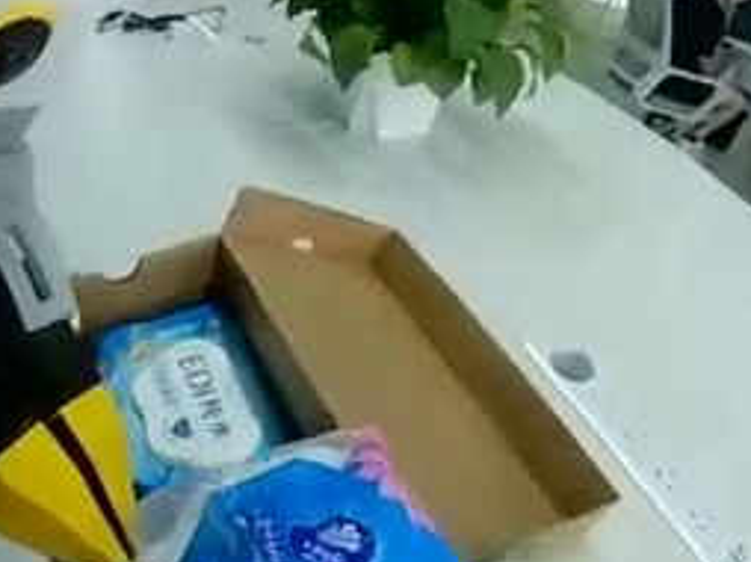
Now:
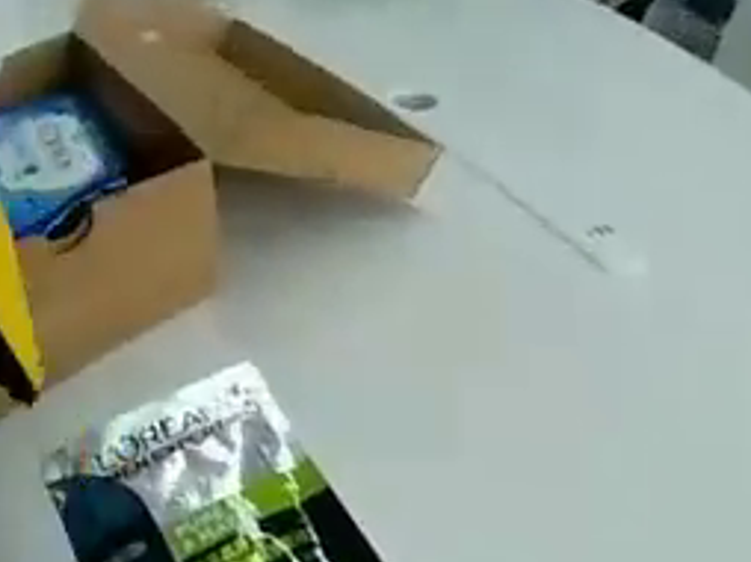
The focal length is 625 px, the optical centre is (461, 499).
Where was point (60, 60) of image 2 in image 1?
[204, 269]
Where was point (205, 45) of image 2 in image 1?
[358, 254]
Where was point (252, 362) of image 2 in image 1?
out of view
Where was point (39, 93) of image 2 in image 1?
[179, 301]
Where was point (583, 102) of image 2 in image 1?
[724, 358]
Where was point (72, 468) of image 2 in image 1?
out of view
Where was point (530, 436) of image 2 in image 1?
out of view
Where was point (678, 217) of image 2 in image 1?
out of view
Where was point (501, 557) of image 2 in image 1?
out of view
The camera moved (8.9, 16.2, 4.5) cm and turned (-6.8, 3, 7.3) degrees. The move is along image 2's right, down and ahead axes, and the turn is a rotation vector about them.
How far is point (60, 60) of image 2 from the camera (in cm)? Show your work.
Same point in image 1: (204, 269)
Lens distortion: too large to triangulate
Depth by eye ≈ 32.7 cm
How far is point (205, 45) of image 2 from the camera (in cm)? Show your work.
Same point in image 1: (358, 254)
Lens distortion: too large to triangulate
Depth by eye ≈ 42.0 cm
